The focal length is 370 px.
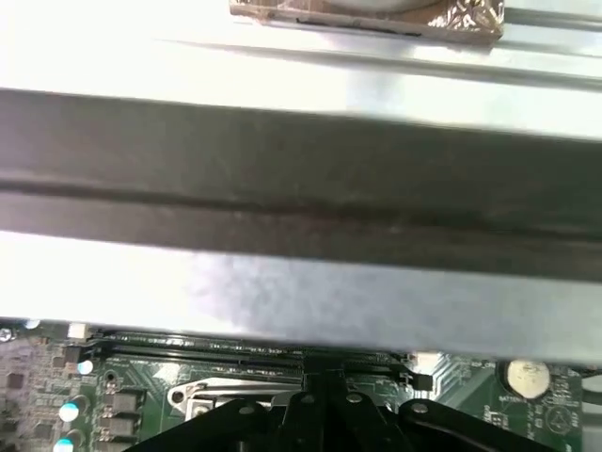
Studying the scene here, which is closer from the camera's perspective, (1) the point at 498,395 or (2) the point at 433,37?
(1) the point at 498,395

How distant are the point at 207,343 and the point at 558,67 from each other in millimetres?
249

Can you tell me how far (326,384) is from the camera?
0.15 m

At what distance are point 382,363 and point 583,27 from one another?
230 mm

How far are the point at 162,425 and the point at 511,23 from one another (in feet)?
0.95

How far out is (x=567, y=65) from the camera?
0.714 ft

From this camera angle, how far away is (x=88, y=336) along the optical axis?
0.511 feet

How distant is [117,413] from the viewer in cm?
16.6

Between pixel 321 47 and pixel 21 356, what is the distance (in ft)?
0.75

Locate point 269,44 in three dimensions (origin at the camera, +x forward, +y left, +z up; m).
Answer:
(0.221, 0.017, 0.110)

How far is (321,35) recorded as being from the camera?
0.22 m

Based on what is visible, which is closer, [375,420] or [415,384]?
[375,420]

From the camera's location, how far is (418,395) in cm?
17.1

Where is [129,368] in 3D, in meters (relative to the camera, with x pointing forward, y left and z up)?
(0.171, 0.078, -0.064)

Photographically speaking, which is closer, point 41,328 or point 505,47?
point 41,328

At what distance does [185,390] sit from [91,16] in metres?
0.25

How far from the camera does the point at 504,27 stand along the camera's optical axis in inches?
8.65

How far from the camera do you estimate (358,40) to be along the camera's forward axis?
223 millimetres

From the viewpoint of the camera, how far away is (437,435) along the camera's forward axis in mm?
118

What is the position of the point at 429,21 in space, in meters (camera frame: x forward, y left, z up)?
(0.211, -0.075, 0.119)

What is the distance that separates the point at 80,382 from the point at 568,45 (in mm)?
320

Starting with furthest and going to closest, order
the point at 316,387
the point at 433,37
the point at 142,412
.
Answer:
the point at 433,37 → the point at 142,412 → the point at 316,387

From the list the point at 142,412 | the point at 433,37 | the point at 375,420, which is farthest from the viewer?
the point at 433,37
